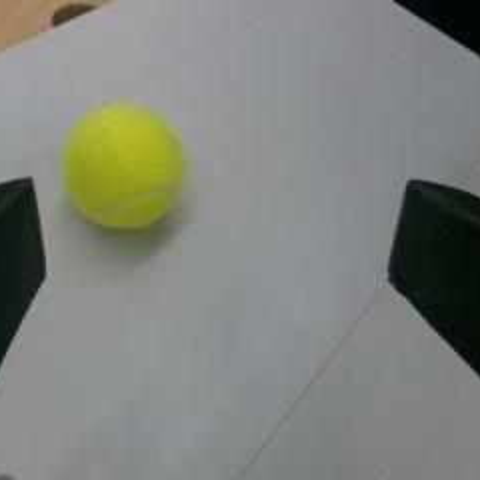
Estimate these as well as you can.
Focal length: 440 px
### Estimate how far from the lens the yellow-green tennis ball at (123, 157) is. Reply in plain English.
Roughly 20.7 centimetres.

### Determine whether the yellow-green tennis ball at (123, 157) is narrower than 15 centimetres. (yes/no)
yes

